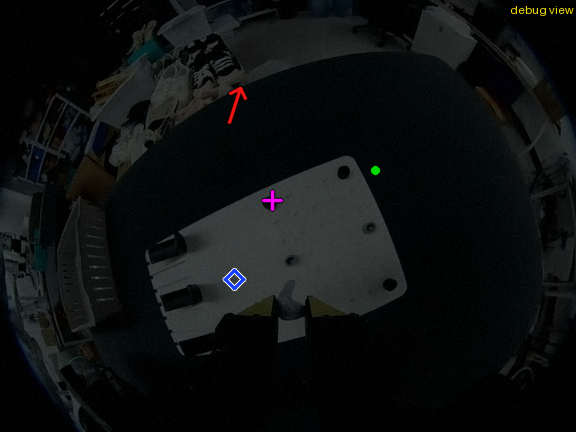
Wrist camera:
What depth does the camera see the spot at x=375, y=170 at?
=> 0.188 meters
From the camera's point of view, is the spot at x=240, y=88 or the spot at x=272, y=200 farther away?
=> The spot at x=240, y=88
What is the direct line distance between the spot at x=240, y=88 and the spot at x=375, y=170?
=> 0.236 meters
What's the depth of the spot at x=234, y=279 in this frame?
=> 0.189 meters
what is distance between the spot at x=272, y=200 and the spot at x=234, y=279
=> 0.092 meters
